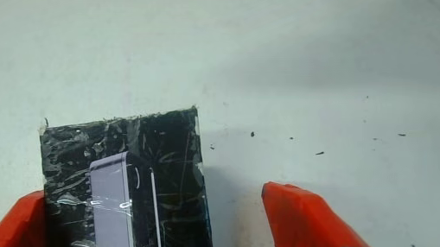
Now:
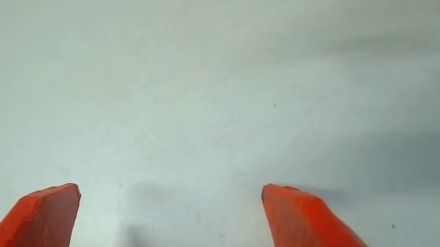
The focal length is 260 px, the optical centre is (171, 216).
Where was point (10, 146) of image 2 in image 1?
[3, 47]
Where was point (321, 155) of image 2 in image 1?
[298, 66]
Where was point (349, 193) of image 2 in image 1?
[318, 98]
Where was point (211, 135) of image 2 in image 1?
[205, 44]
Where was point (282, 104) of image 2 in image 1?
[269, 21]
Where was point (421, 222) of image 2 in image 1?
[369, 121]
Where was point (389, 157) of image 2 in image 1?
[351, 70]
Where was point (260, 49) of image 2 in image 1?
out of view
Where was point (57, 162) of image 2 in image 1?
[54, 64]
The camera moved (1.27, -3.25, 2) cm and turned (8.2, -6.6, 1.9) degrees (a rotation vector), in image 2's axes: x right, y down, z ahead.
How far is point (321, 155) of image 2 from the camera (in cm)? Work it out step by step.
Match in image 1: (298, 66)
Lens distortion: small
Without the rotation = (298, 66) rotated by (-8.2, 6.6, -1.9) degrees = (322, 100)
Parallax in y = 100 - 155 = -55 px
Pixels from centre = 100 - 216 = -116 px
Depth = (focal length * move down - pixels from centre * move ahead) / parallax = (260 * (-3.25) - (-116) * 2) / (-55) = (-845 - (-232)) / (-55) = -613 / (-55) = 11.1 cm
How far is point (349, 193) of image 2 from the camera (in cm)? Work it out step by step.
Match in image 1: (318, 98)
Lens distortion: small
Without the rotation = (318, 98) rotated by (-8.2, 6.6, -1.9) degrees = (347, 128)
Parallax in y = 128 - 193 = -65 px
Pixels from centre = 128 - 216 = -88 px
Depth = (focal length * move down - pixels from centre * move ahead) / parallax = (260 * (-3.25) - (-88) * 2) / (-65) = (-845 - (-176)) / (-65) = -669 / (-65) = 10.3 cm
